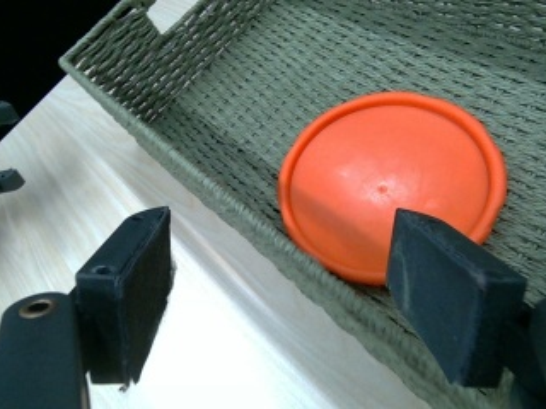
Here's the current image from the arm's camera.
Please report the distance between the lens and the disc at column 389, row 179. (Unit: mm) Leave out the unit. 272
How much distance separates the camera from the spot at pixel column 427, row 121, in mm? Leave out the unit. 280
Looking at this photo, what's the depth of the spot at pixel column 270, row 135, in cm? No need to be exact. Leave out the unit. 34
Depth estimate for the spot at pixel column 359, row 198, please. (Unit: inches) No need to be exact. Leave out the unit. 11
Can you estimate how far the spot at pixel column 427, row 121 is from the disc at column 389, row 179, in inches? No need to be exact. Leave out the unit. 2
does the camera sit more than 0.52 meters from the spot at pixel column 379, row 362 no
